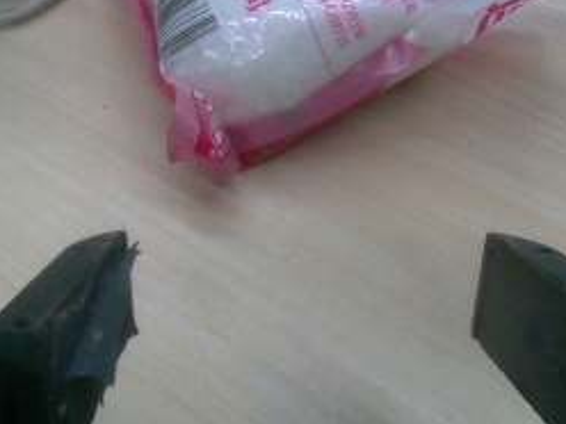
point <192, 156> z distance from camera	146 mm
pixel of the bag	<322, 30>
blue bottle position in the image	not found
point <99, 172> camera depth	174 mm
